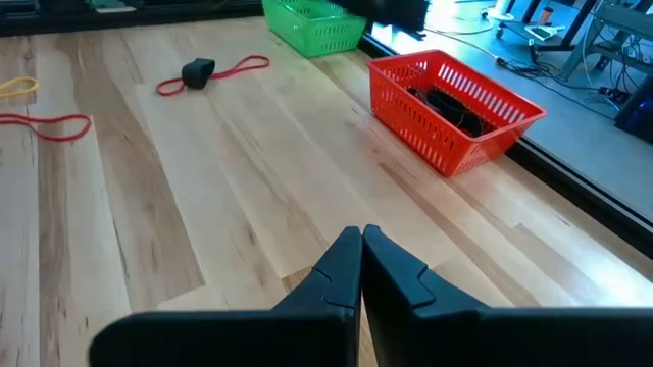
- what is distance between the point at (172, 333) and the point at (337, 132)
[centimeters] A rough figure will do. Answer in a sentence.
- The distance separating the point at (172, 333) and the point at (337, 132) is roughly 33cm.
- what is distance between the point at (632, 133) and the point at (250, 182)
[centimeters] A rough figure will do. Answer in a sentence.
- The distance separating the point at (632, 133) and the point at (250, 182) is roughly 275cm.
- what is distance between the point at (586, 102) and the point at (78, 299)
[centimeters] A rough figure will do. Answer in a sentence.
- The distance separating the point at (586, 102) and the point at (78, 299) is roughly 301cm.
- How far back from the lens is the point at (586, 102) in centimeters? A rough figure will do. Answer in a sentence.
- Measured from the camera, the point at (586, 102) is 237cm away.
- how far behind the point at (172, 333), depth-wise, is the point at (632, 133) in centimeters? A rough figure will do. Answer in a sentence.
- The depth gap between the point at (172, 333) and the farther point at (632, 133) is 209cm.
- Along the optical axis, what's the offset from the point at (250, 182) to the point at (337, 132) in centimeters? A rough figure will do. Answer in a sentence.
- Taking the point at (250, 182) as the reference, the point at (337, 132) is farther away by 7cm.
- Guess how far the point at (397, 259) is from the lens. [centimeters] A rough figure will do. Answer in a sentence.
- Along the camera's viewing axis, the point at (397, 259) is 8cm out.
- What distance is the point at (78, 299) from the camera at in centimeters? A rough figure will do. Answer in a sentence.
- The z-distance from the camera to the point at (78, 299) is 20cm.
